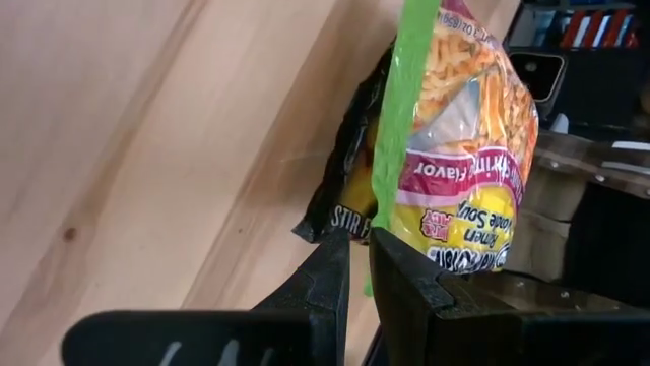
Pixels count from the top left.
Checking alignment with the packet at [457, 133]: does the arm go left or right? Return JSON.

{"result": "right"}

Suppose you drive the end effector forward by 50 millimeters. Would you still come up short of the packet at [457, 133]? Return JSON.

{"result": false}

